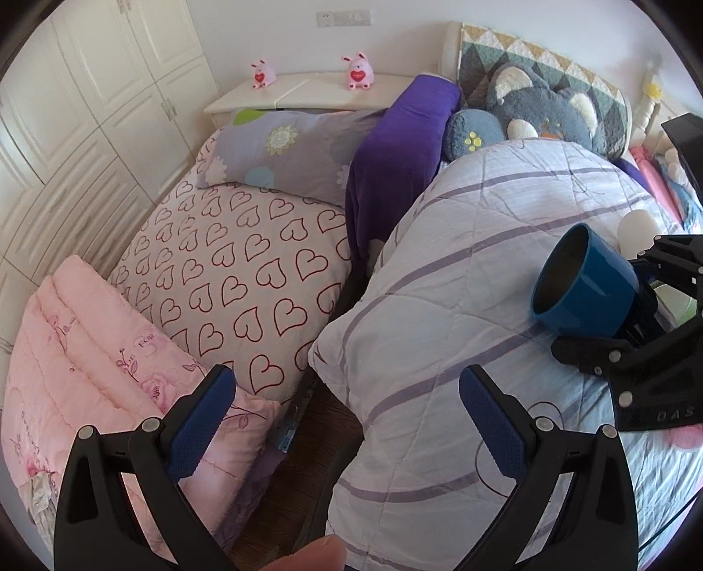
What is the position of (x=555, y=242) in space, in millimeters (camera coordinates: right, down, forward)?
(171, -38, 170)

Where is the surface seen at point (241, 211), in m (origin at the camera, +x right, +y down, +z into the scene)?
(-0.351, -0.265, 0.843)

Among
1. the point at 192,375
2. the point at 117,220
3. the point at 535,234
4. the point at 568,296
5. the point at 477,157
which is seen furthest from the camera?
the point at 117,220

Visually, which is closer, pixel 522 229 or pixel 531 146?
pixel 522 229

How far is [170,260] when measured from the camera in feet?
2.607

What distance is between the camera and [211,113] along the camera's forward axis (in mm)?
1023

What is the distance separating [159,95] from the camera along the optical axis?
949mm

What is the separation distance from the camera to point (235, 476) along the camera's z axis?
1.212ft

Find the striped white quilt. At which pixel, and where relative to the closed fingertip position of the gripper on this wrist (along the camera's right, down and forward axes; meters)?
(462,308), offset (0.072, -0.023, 0.025)

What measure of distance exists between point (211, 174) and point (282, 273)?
0.582 meters

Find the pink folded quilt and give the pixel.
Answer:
(78, 352)

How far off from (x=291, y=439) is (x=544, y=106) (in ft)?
4.180

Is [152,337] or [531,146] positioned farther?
[152,337]

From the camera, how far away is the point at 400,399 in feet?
0.473

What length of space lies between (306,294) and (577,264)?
0.594 meters

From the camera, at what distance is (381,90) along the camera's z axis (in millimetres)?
833

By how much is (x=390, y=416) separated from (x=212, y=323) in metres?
0.645

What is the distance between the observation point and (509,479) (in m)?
0.102

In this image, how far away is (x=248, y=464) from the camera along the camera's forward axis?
39.4cm
